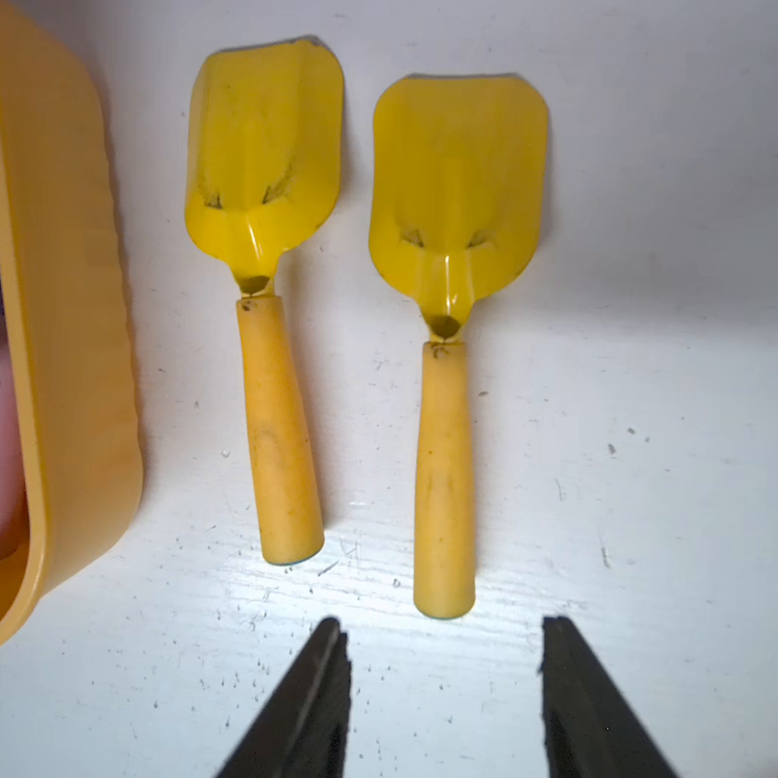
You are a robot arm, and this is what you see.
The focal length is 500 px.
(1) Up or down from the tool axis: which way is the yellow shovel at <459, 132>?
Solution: Up.
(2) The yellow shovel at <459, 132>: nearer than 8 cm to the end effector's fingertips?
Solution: No.
